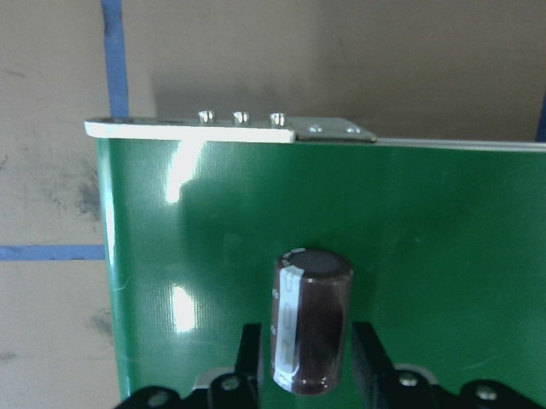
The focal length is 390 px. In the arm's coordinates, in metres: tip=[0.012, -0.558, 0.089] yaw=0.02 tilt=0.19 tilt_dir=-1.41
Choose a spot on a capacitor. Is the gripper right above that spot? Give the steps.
Capacitor: at (313, 277)
Going straight down, the gripper lands at: (305, 347)
Offset right in the image ~ 0.003 m
Offset up in the image ~ 0.034 m
Image right, in the arm's axes = (cos(yaw), sin(yaw)) = (cos(0.02), sin(0.02)) = (1.000, 0.020)
Image up, in the arm's axes = (-sin(yaw), cos(yaw)) = (-0.020, 1.000)
Move = offset right * image right + offset up * image up = 0.003 * (1.000, 0.020) + 0.034 * (-0.020, 1.000) = (0.002, 0.034) m
New position = tip + move = (0.012, -0.558) + (0.002, 0.034) = (0.014, -0.524) m
Length of the move = sqrt(0.002**2 + 0.034**2) = 0.034 m
Lined up (within 0.02 m)? 0.034 >= 0.02, so no
